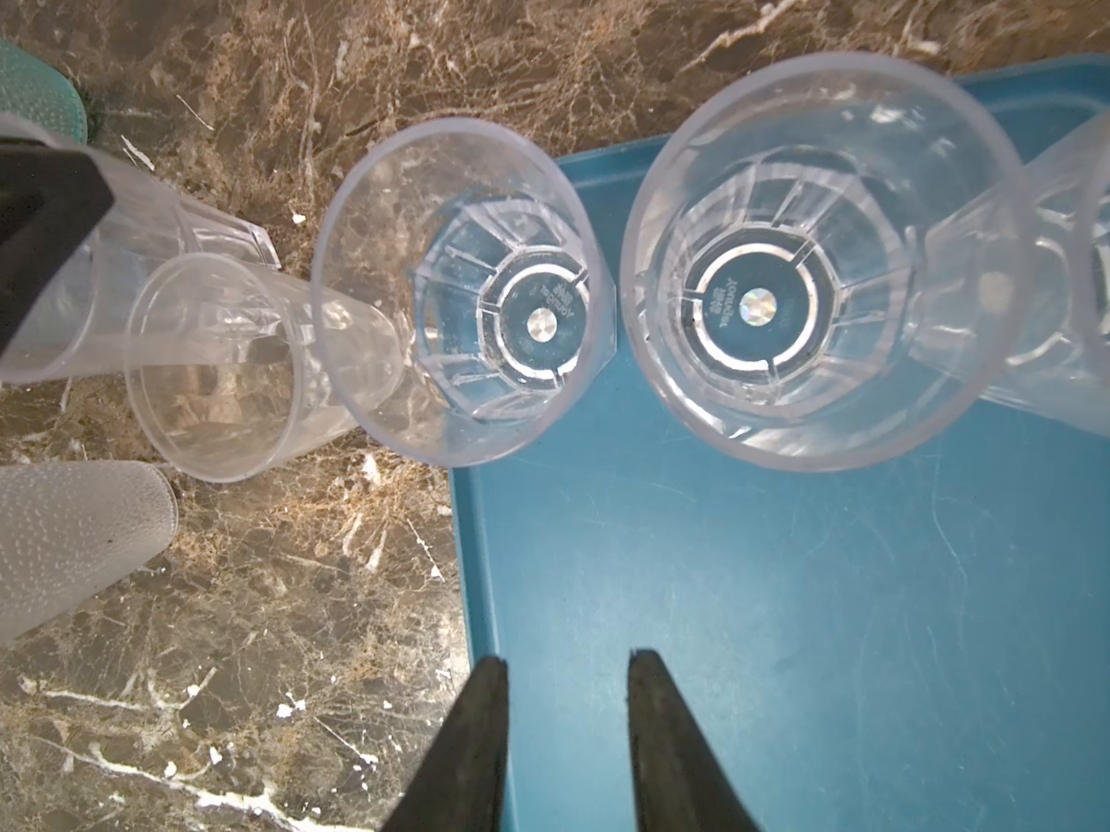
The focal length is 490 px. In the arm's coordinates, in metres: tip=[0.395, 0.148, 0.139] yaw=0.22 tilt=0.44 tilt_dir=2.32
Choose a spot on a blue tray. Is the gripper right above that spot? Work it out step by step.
Blue tray: pixel (917, 627)
Spot straight below the gripper: (633, 504)
Offset right in the picture ~ 0.113 m
Offset up in the picture ~ -0.039 m
Picture right, in the arm's axes = (cos(yaw), sin(yaw)) = (cos(0.22), sin(0.22)) = (0.976, 0.218)
Picture up, in the arm's axes = (-sin(yaw), cos(yaw)) = (-0.218, 0.976)
Move = offset right * picture right + offset up * picture up = 0.113 * (0.976, 0.218) + (-0.039) * (-0.218, 0.976) = (0.119, -0.013) m
New position = tip + move = (0.395, 0.148) + (0.119, -0.013) = (0.514, 0.135) m
Distance to move = sqrt(0.119**2 + (-0.013)**2) = 0.120 m
Lined up (within 0.02 m)? 0.120 >= 0.02, so no
